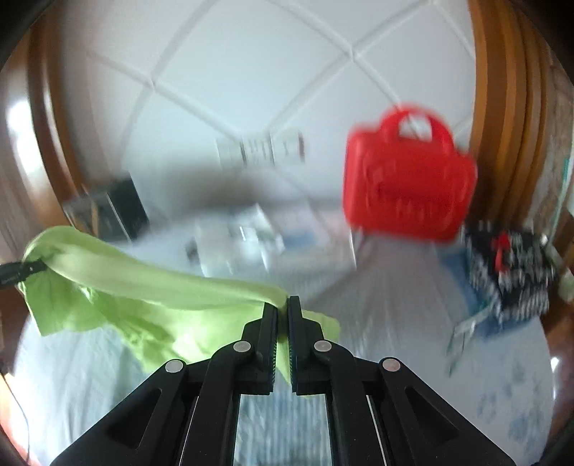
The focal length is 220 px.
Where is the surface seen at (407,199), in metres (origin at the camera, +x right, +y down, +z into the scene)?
(0.264, -0.093, 0.408)

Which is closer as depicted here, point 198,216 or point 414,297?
point 414,297

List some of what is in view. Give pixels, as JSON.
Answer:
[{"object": "garment", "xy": [144, 287]}]

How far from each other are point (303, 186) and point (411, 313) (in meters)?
0.547

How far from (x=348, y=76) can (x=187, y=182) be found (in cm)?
64.6

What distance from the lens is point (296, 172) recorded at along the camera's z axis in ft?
2.339

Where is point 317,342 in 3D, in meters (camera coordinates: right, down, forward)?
(0.013, 0.037, 0.075)

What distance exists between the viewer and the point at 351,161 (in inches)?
16.73

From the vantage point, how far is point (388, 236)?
19.60 inches

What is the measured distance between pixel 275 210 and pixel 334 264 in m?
0.250

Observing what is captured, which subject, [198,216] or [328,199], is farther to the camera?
[328,199]

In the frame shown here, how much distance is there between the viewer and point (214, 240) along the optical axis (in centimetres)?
53.5

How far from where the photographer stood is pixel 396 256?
1.467 feet

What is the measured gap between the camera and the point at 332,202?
2.565ft

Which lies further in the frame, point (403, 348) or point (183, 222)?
point (183, 222)

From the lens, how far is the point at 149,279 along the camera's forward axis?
123 mm

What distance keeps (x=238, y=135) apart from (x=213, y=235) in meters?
0.332

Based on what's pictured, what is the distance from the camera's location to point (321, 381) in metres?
0.061
